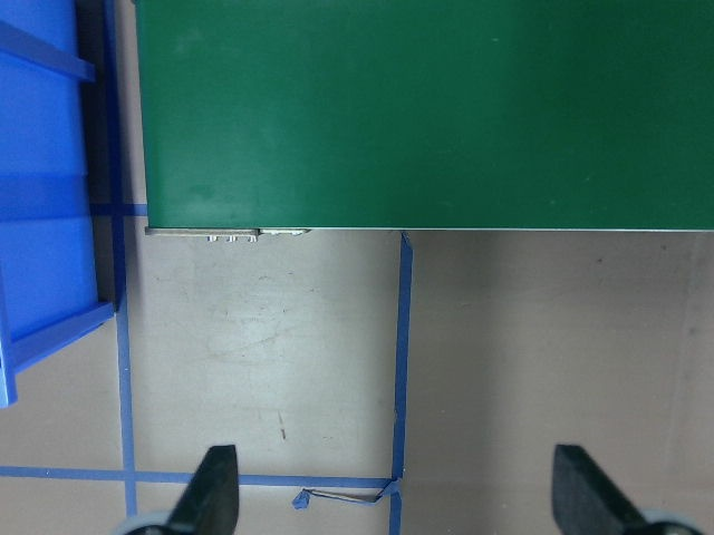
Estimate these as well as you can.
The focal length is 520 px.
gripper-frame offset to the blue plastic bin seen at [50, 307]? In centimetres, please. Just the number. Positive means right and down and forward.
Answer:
(-23.3, -0.8, +20.6)
